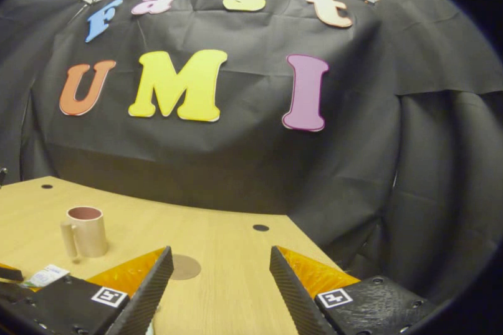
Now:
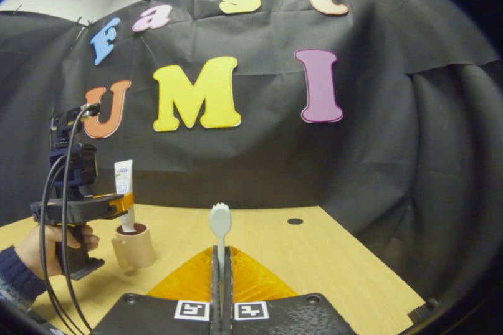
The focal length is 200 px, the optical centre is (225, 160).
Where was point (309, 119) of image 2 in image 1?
[289, 125]
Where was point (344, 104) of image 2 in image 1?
[327, 115]
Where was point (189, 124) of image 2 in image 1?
[166, 112]
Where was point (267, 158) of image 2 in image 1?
[238, 158]
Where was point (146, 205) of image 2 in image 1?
[106, 192]
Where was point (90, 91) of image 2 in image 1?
[74, 67]
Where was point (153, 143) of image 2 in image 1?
[124, 127]
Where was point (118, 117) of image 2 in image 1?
[95, 97]
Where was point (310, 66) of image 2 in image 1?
[300, 73]
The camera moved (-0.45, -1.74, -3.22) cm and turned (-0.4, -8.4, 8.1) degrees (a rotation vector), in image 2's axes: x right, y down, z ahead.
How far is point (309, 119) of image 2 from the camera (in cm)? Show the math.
In image 1: (289, 125)
Lens distortion: too large to triangulate
Estimated depth ~ 63.7 cm
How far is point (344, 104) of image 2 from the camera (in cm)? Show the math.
In image 1: (327, 115)
Lens distortion: too large to triangulate
Estimated depth ~ 59.9 cm
